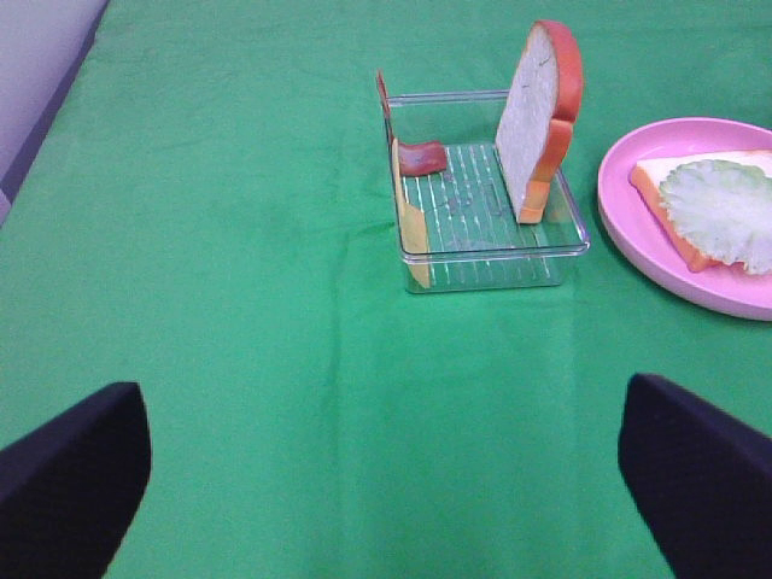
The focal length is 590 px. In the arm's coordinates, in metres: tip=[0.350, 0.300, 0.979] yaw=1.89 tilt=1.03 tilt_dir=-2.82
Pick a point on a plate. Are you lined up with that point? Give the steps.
Plate: pixel (719, 288)
Where the gripper would land if lowered straight down: below the image
Error right in the image ≈ 0.249 m
Error up in the image ≈ 0.206 m
Image right, in the arm's axes = (cos(yaw), sin(yaw)) = (cos(1.89), sin(1.89)) = (-0.314, 0.949)
Image up, in the arm's axes = (-sin(yaw), cos(yaw)) = (-0.949, -0.314)
Move = error right * image right + error up * image up = 0.249 * (-0.314, 0.949) + 0.206 * (-0.949, -0.314) = (-0.274, 0.172) m
New position = tip + move = (0.350, 0.300) + (-0.274, 0.172) = (0.076, 0.472) m
Length of the move = sqrt((-0.274)^2 + 0.172^2) = 0.324 m
Lined up (within 0.02 m)? 0.324 >= 0.02, so no
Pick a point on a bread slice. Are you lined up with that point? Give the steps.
Bread slice: pixel (534, 133)
Where the gripper would land if lowered straight down: below the image
Error right in the image ≈ 0.116 m
Error up in the image ≈ 0.300 m
Image right, in the arm's axes = (cos(yaw), sin(yaw)) = (cos(1.89), sin(1.89)) = (-0.314, 0.949)
Image up, in the arm's axes = (-sin(yaw), cos(yaw)) = (-0.949, -0.314)
Move = error right * image right + error up * image up = 0.116 * (-0.314, 0.949) + 0.300 * (-0.949, -0.314) = (-0.321, 0.016) m
New position = tip + move = (0.350, 0.300) + (-0.321, 0.016) = (0.029, 0.316) m
Length of the move = sqrt((-0.321)^2 + 0.016^2) = 0.321 m
Lined up (within 0.02 m)? 0.321 >= 0.02, so no
